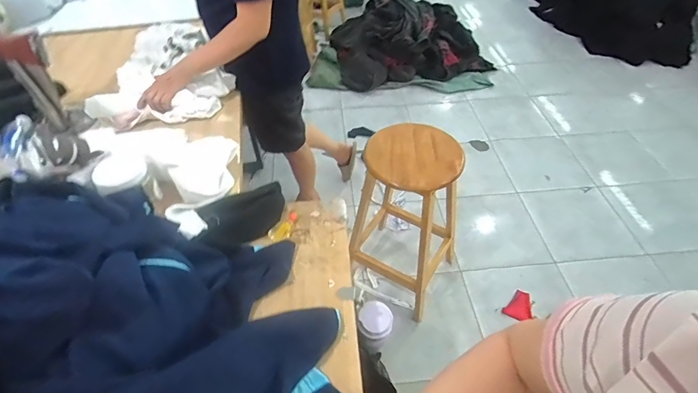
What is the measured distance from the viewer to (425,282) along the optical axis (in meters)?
1.269

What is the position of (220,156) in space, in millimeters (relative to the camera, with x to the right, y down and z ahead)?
(-295, -91, 856)

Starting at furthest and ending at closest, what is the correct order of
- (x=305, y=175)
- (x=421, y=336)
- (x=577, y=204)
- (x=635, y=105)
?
(x=635, y=105), (x=577, y=204), (x=305, y=175), (x=421, y=336)

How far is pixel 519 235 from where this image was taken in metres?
1.599

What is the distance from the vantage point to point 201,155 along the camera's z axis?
84.3cm

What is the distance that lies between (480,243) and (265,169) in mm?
1074

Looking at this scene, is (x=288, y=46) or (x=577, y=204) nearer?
(x=288, y=46)

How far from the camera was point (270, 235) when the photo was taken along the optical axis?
68.9cm

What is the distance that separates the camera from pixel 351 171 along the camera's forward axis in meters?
1.825

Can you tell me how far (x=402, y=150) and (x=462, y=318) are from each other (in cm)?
65.8

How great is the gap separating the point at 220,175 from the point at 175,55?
515 mm

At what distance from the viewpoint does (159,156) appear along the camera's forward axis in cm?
79.1

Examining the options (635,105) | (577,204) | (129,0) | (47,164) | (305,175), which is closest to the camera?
(47,164)

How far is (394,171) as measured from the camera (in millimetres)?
1013

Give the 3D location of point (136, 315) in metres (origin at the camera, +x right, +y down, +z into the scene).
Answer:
(-0.245, 0.137, 0.431)

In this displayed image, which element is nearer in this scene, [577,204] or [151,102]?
[151,102]

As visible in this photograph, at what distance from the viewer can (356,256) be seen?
4.469 ft

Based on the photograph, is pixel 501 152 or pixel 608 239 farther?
pixel 501 152

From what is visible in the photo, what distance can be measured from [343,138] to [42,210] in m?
1.648

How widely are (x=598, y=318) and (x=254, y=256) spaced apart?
1.660 ft

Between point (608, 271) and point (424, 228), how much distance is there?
33.96 inches

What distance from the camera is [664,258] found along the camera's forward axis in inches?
56.97

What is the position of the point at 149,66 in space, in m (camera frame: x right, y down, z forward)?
(-0.566, -0.370, 1.064)
